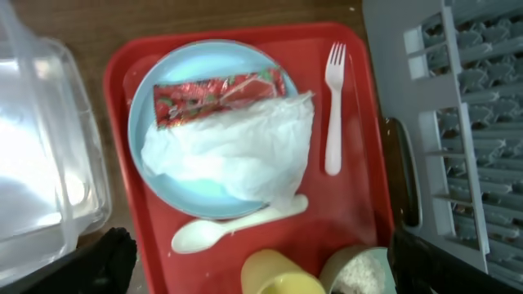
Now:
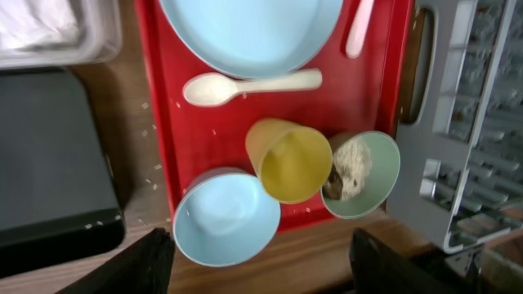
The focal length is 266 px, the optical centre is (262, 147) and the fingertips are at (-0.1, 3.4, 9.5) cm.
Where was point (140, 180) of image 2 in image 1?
out of view
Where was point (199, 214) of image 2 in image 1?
out of view
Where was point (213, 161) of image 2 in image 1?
out of view
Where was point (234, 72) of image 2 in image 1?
[220, 213]
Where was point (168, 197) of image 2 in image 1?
out of view
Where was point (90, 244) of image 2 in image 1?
out of view
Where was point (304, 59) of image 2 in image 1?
[285, 190]
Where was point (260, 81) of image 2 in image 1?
[246, 217]
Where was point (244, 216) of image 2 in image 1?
out of view
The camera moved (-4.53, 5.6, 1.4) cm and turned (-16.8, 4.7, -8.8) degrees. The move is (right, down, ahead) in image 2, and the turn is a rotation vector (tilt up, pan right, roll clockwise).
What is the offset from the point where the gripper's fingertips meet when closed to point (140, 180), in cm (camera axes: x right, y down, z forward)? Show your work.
Match in image 1: out of view, so can't triangulate
Depth by eye ≈ 29.2 cm
Right of the camera = (x - centre x) * depth / focal length = (140 - 262) * 29.2 / 266 = -13.4 cm
Down from the camera = (y - centre y) * depth / focal length = (180 - 147) * 29.2 / 266 = 3.6 cm
From the fingertips = (right, down, depth) - fingertips = (-13.4, 3.6, 29.2) - (-0.1, 3.4, 9.5) = (-13.3, 0.2, 19.7) cm
Between the fingers? no
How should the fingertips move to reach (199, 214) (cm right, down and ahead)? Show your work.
Match in image 1: out of view, so can't triangulate
Depth by eye ≈ 32.0 cm
Right of the camera = (x - centre x) * depth / focal length = (199 - 262) * 32.0 / 266 = -7.6 cm
Down from the camera = (y - centre y) * depth / focal length = (214 - 147) * 32.0 / 266 = 8.1 cm
From the fingertips = (right, down, depth) - fingertips = (-7.6, 8.1, 32.0) - (-0.1, 3.4, 9.5) = (-7.5, 4.7, 22.5) cm
Between the fingers? no
